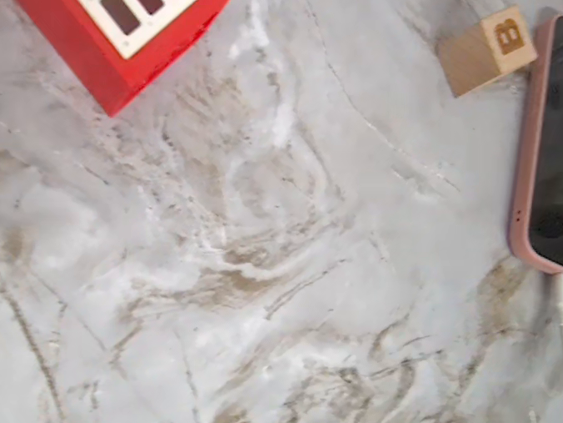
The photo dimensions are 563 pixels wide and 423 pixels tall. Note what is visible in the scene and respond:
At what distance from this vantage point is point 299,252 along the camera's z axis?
28.6 cm

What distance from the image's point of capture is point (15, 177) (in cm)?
21.8

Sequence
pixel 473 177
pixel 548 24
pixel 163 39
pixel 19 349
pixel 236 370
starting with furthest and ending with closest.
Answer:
pixel 548 24
pixel 473 177
pixel 236 370
pixel 163 39
pixel 19 349

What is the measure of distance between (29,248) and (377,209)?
18.2cm

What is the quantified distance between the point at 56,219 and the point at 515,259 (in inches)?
10.40

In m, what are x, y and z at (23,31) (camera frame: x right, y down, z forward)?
(-0.112, -0.073, 0.234)

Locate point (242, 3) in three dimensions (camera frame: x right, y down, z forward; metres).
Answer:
(-0.023, -0.095, 0.299)

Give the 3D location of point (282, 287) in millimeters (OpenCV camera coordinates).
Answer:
(-2, 35, 277)

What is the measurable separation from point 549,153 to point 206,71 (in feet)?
0.694

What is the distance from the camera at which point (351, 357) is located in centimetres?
29.0

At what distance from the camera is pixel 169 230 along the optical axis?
251 millimetres

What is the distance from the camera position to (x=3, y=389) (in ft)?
0.648

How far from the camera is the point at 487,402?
33.2 centimetres

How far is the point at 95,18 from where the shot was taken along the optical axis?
8.59 inches

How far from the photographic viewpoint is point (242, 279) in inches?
10.47

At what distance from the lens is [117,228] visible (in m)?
0.238

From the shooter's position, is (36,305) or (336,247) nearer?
(36,305)

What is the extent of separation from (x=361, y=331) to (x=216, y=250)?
0.087m

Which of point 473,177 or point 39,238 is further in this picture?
point 473,177

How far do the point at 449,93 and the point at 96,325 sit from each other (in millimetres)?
241

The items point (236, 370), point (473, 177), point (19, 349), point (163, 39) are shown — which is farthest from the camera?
point (473, 177)

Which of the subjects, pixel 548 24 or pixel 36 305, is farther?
pixel 548 24

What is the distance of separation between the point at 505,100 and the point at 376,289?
147mm
